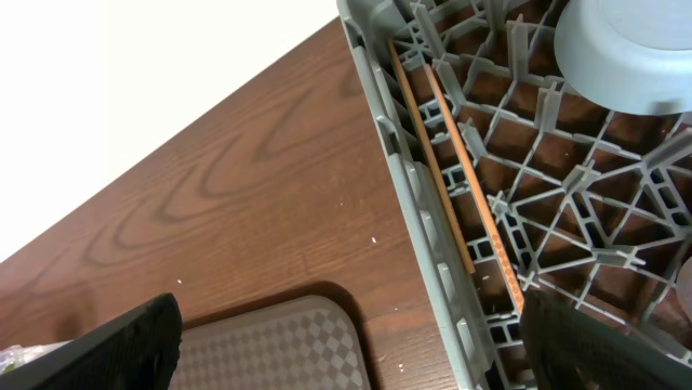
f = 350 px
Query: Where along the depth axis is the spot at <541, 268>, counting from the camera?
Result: 27.5 cm
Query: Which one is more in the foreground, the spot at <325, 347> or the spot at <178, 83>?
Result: the spot at <325, 347>
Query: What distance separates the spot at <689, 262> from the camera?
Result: 22.0 cm
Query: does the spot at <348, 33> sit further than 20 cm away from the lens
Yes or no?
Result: yes
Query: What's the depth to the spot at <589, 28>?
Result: 21.1 cm
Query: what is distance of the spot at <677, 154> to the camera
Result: 23.7 cm
